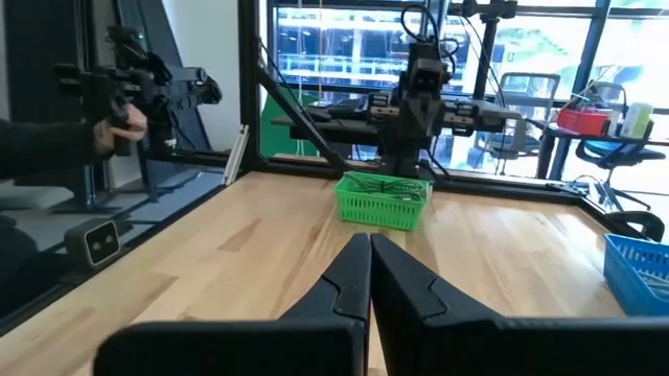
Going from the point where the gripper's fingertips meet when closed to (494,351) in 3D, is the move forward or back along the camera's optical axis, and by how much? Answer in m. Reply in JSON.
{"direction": "back", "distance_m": 0.072}

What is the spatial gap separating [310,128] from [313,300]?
0.722 m

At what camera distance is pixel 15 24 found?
6.825 feet

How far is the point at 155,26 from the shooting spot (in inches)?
105.42

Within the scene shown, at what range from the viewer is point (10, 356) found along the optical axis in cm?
28.6

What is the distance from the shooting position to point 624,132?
204.8cm

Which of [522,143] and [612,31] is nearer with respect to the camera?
[522,143]

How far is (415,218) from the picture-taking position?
1.755 ft

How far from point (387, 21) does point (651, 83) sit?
2.508 m

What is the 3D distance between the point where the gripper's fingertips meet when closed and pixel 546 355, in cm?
7.4

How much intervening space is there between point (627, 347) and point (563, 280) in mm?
495

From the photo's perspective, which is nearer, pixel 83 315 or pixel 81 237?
pixel 83 315

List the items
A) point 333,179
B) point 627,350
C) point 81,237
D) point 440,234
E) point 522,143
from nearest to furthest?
point 627,350 < point 81,237 < point 440,234 < point 333,179 < point 522,143

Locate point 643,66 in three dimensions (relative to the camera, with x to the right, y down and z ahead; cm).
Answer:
(275.8, -112.0, 307.7)

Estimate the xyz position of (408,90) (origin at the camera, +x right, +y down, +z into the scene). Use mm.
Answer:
(116, -171, 589)

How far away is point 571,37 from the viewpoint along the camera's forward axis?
312.7 centimetres

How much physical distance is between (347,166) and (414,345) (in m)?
0.710

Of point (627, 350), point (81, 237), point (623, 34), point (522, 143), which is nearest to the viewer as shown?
point (627, 350)

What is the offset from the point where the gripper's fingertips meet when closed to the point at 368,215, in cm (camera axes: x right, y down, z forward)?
(3.4, 2.6, 44.9)

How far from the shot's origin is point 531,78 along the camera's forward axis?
113.20 inches

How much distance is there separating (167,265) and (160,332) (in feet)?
1.451

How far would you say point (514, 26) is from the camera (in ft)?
10.433

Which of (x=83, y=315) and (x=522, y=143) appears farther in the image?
(x=522, y=143)

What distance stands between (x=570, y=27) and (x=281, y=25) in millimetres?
2776

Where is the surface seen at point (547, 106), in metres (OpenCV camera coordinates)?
(1.785, -0.718, 2.924)

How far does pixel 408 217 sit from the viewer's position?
53.9cm

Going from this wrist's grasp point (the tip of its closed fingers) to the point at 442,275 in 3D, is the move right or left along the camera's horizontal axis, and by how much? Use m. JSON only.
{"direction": "right", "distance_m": 0.121}
